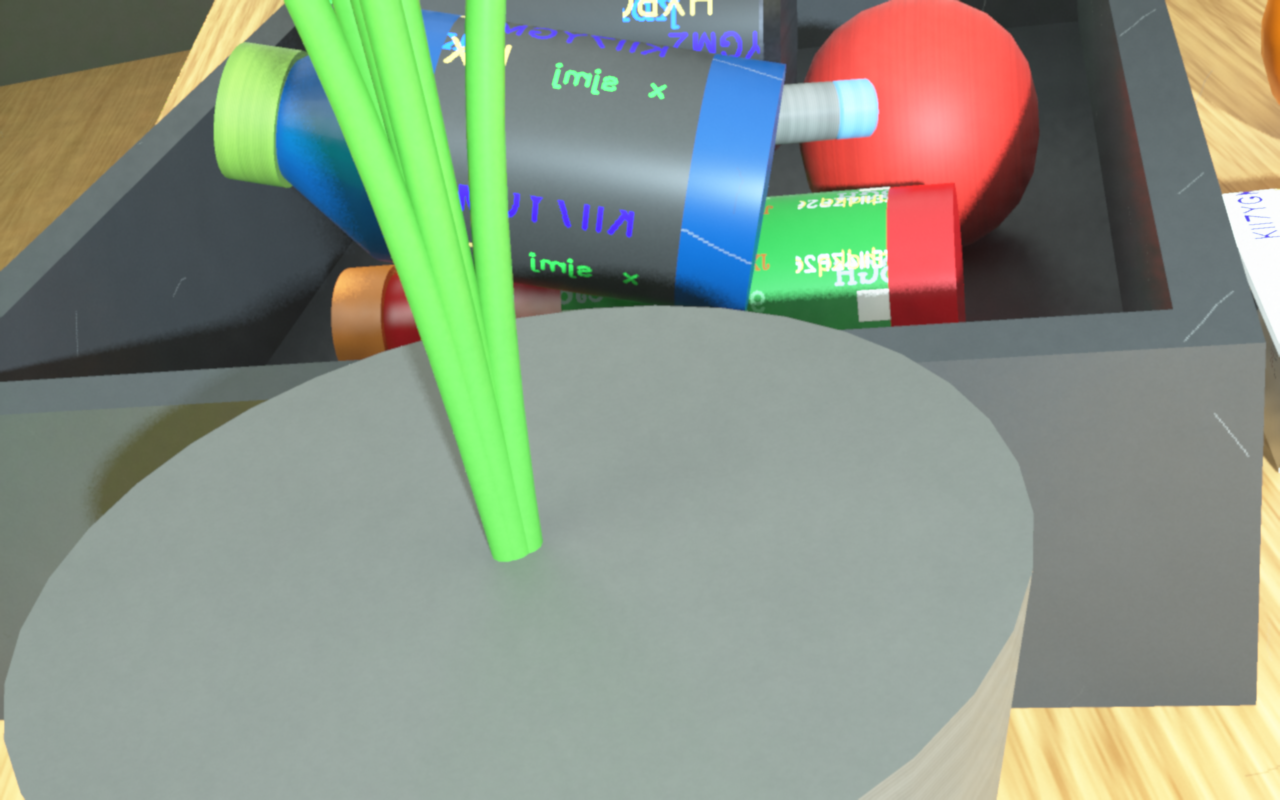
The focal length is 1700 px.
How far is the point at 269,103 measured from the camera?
35.8cm

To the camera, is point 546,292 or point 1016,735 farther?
point 546,292

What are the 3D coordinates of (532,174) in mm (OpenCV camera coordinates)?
(-22, -45, 342)

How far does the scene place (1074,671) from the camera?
12.13 inches

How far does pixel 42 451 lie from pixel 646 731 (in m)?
0.19

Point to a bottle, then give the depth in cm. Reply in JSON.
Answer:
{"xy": [584, 156], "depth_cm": 34.0}

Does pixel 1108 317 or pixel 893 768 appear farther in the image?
pixel 1108 317

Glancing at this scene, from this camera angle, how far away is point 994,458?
0.646 ft

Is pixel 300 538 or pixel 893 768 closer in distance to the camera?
pixel 893 768

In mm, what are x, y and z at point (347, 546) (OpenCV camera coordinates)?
(-35, 18, 203)

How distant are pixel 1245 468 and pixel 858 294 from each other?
12.0 centimetres

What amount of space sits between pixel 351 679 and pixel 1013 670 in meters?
0.07

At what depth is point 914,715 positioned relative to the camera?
6.36 inches

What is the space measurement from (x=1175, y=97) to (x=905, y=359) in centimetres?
16.9

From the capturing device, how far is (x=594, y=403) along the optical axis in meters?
0.22

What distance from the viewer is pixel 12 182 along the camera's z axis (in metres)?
3.21

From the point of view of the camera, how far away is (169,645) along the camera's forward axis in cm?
19.1

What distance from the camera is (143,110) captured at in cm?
346.0
